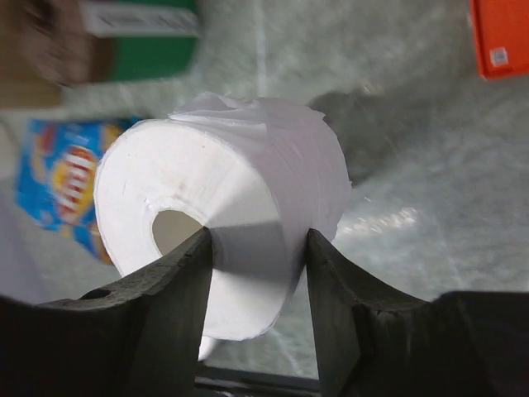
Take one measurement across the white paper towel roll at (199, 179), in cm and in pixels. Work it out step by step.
Physical size ~ 9.2 cm
Endpoints: (128, 130), (302, 251)
Size in the image = sqrt((302 - 128)**2 + (251 - 130)**2) = 212 px
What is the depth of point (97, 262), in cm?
54.4
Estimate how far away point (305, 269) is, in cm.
14.7
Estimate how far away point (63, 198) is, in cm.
40.2
